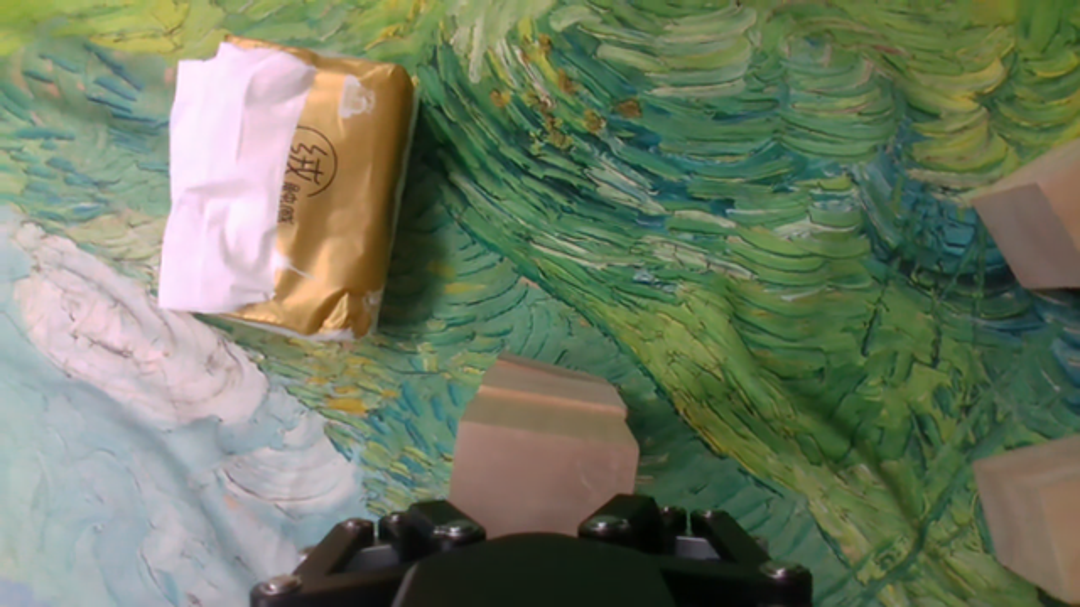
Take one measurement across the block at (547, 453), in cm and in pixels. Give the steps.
True span ≈ 5.6 cm
Opposite edges: (456, 440), (635, 466)
Apparent span = sqrt((635 - 456)^2 + (466 - 440)^2) = 181 px
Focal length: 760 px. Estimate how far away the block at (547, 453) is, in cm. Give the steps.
Depth = focal length * true span / apparent span = 760 * 5.6 / 181 = 23.5 cm
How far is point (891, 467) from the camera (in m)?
0.417
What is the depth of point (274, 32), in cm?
41.4
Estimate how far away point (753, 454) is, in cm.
41.6
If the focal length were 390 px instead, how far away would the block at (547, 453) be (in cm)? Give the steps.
Depth = focal length * true span / apparent span = 390 * 5.6 / 181 = 12.1 cm
